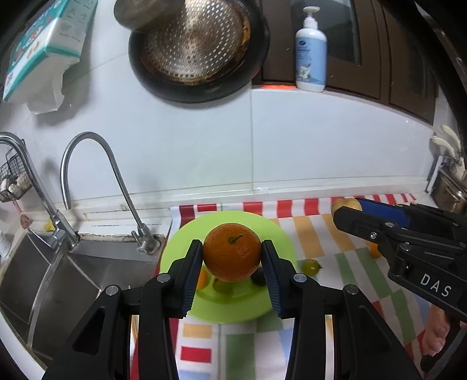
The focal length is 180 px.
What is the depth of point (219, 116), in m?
0.284
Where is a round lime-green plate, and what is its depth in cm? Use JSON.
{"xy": [244, 301], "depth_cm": 21.9}
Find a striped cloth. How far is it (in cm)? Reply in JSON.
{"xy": [252, 350], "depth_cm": 16.6}
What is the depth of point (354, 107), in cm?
26.5
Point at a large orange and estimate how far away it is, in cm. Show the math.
Position in the image: (231, 247)
Opposite edges: (202, 252), (260, 252)
Span in the image = 260 - 202 = 58 px
Real span: about 3.5 cm
Distance from the camera = focal length * real span / span in the image = 180 * 3.5 / 58 = 10.9 cm
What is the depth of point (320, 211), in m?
0.366
